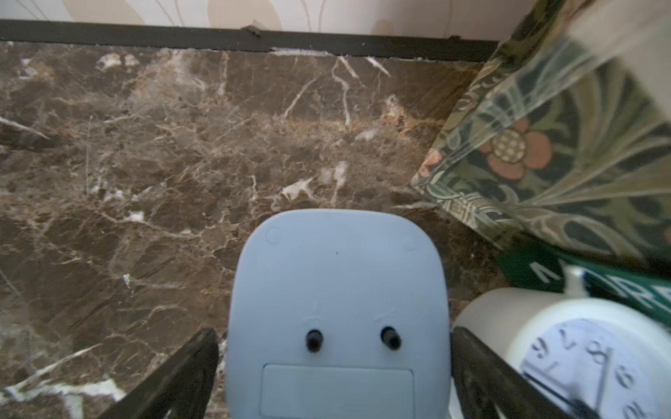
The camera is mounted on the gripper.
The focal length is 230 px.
[INFO] the white twin-bell clock at (581, 354) in-plane TCP correction: 10.1 cm right, then 0.4 cm down.
[INFO] fingertips to the canvas bag at (545, 145): 10.2 cm.
[INFO] TCP lateral offset to the pale grey-blue alarm clock at (337, 275): 0.2 cm right.
[INFO] Vertical direction from the tool axis to the pale grey-blue alarm clock at (337, 275) in wrist view: Up.
[INFO] the pale grey-blue alarm clock at (337, 275) ahead of fingertips along the gripper's pointing direction: 1.1 cm.
